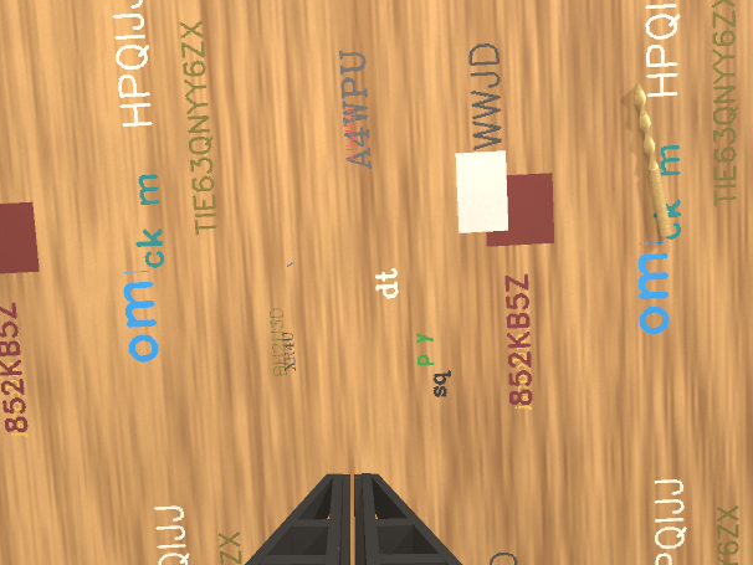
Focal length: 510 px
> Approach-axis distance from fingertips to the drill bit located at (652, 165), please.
2.3 in
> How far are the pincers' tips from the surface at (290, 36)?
5.8 in
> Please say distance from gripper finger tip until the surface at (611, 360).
4.5 in
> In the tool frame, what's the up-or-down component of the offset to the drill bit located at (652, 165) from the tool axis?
Up 3.4 in
